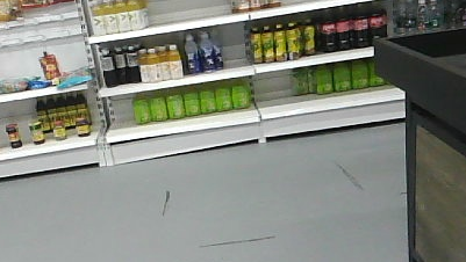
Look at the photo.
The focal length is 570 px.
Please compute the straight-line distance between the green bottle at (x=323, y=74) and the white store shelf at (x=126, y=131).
121.5 centimetres
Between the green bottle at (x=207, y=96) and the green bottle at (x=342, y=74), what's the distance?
81.1 centimetres
